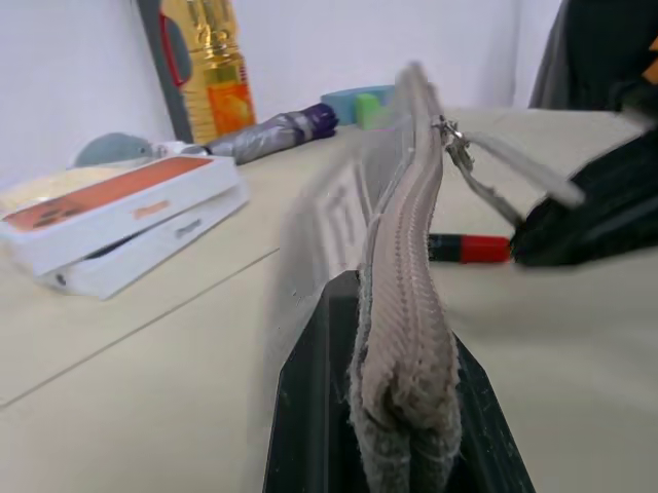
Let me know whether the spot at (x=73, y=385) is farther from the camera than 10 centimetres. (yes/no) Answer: yes
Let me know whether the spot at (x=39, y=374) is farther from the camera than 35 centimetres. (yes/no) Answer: no
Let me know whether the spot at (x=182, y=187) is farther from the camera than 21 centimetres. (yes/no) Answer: yes
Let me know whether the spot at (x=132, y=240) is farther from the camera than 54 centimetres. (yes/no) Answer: no
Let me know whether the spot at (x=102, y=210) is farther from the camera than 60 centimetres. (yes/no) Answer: no
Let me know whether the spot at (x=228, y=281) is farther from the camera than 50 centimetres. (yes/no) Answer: no
